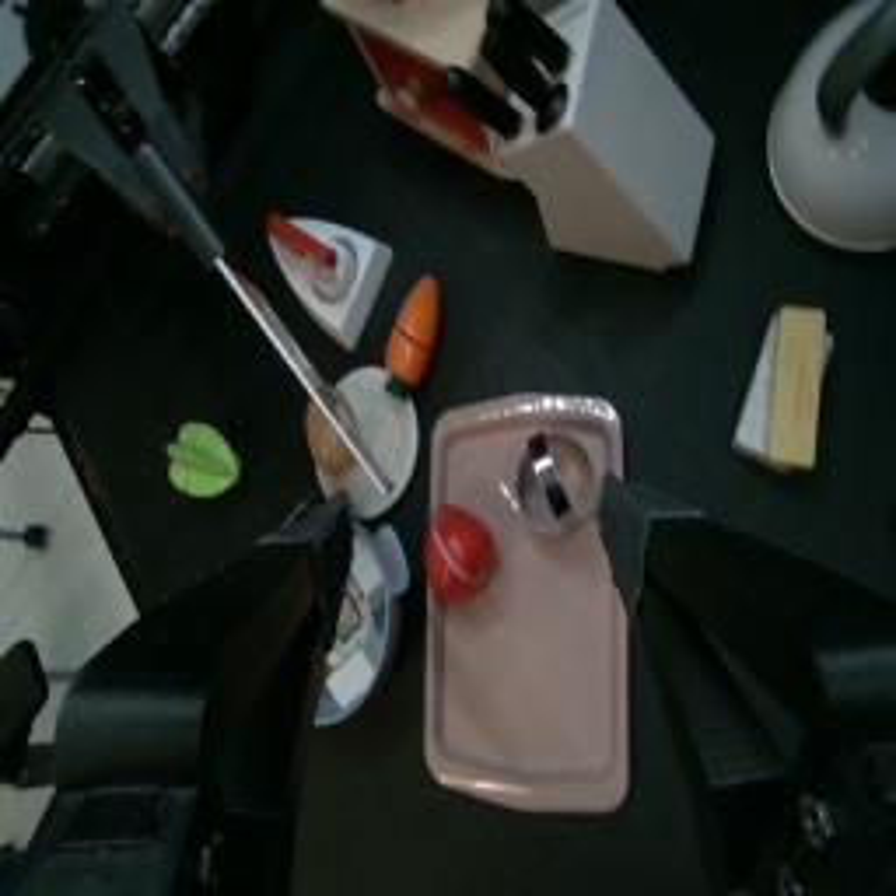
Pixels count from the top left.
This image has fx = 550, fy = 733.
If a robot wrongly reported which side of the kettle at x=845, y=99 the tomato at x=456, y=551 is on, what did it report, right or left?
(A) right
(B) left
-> (A)
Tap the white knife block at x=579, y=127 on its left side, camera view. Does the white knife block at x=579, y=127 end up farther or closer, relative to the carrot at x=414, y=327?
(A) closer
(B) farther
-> (B)
